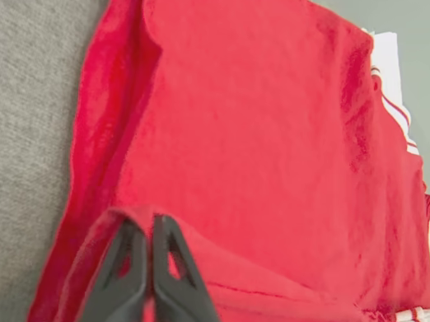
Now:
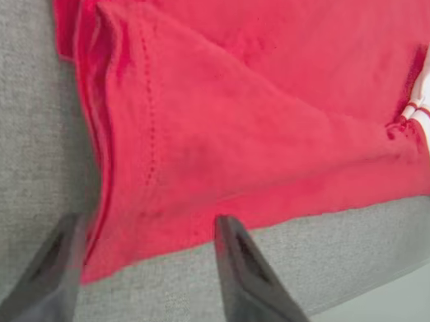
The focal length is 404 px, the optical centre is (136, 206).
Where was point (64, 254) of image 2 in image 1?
moved
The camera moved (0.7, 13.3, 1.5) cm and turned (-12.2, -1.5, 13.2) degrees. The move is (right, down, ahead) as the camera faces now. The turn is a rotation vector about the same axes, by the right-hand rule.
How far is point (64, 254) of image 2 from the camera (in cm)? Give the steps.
Match in image 1: it moved, so can't triangulate
Estimated depth ≈ 9.0 cm
